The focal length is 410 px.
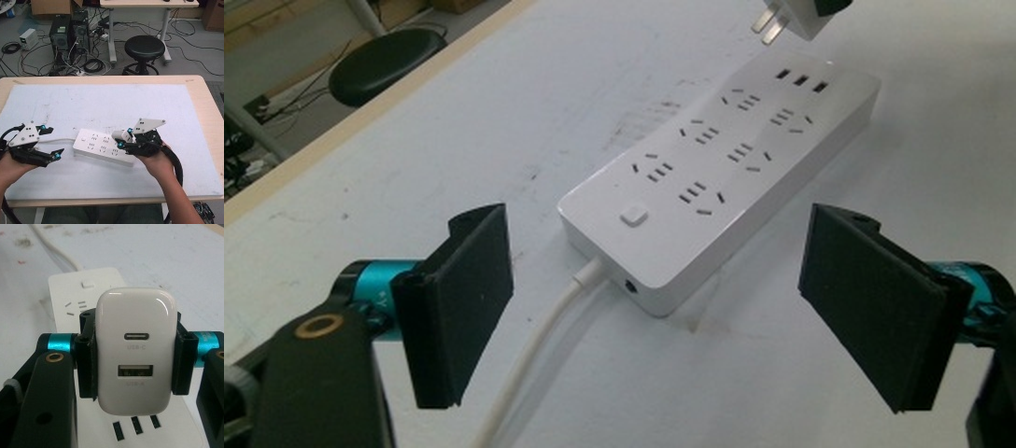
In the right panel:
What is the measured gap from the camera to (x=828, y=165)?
10.35 inches

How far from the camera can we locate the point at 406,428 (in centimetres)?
19.8

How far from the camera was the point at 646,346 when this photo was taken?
0.676 ft

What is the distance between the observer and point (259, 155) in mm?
1580

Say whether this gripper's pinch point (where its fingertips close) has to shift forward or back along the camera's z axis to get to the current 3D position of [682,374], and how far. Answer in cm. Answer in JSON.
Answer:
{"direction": "forward", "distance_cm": 8.1}

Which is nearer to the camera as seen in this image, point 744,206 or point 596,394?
point 596,394

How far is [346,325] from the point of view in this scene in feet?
0.21

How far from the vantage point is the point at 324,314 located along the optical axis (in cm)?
6.8

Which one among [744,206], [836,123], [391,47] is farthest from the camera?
[391,47]

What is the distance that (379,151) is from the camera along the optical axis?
35.7 cm

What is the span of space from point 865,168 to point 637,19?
0.965ft

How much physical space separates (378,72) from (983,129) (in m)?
1.18

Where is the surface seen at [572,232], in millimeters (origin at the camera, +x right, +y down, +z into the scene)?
(-28, 5, 235)

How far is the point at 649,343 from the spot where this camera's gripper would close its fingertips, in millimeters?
107

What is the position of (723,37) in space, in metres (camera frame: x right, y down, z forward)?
(0.098, -0.177, 0.385)

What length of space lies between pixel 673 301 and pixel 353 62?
122.8 centimetres

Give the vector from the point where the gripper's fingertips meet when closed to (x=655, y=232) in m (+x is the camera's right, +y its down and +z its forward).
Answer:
(0.009, -0.003, 0.100)

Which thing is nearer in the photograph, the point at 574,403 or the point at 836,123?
the point at 574,403

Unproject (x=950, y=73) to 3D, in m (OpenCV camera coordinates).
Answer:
(0.247, -0.113, 0.302)

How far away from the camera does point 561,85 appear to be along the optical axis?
0.38 meters

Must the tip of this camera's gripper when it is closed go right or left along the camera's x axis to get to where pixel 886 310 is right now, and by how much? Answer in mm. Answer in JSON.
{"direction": "right", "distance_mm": 41}

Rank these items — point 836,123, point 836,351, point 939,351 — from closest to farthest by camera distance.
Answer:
point 939,351
point 836,351
point 836,123

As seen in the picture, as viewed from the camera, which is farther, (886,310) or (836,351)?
(836,351)

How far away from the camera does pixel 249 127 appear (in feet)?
4.39

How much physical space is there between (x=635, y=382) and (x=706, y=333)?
43 mm

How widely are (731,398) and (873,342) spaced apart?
0.384 ft

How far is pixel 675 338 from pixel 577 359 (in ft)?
0.17
